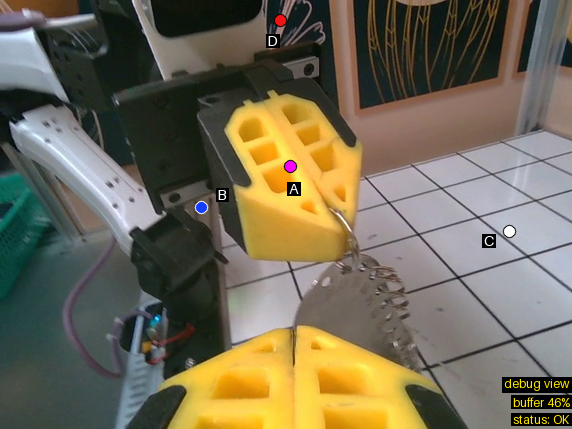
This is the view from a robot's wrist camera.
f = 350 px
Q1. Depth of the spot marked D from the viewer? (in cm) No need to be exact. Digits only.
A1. 60

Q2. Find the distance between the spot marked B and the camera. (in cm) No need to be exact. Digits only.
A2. 67

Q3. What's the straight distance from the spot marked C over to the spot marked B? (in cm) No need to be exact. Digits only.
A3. 51

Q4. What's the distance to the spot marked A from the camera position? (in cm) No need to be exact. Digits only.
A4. 12

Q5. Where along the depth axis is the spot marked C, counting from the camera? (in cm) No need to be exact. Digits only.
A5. 50

